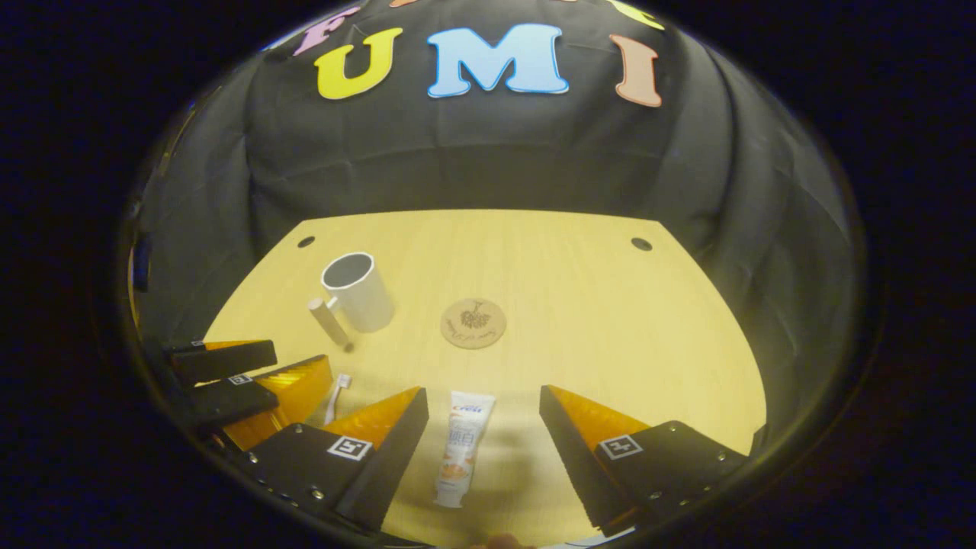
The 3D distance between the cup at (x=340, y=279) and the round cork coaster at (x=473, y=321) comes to 19.1 cm.
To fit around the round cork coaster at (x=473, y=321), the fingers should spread 8.5 cm.
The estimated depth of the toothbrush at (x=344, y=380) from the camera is 23.4 cm.
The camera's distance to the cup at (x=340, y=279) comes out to 28.3 cm.
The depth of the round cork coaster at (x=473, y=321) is 31.8 cm.
